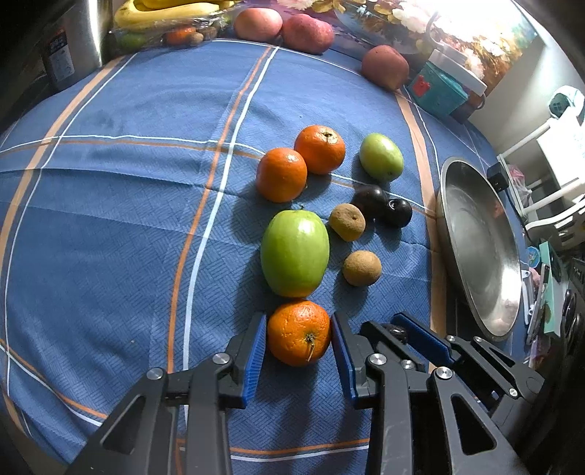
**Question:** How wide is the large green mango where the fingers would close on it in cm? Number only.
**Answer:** 3.7

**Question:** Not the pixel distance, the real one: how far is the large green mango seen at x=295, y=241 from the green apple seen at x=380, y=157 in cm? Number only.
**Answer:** 11.0

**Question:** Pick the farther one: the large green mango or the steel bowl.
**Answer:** steel bowl

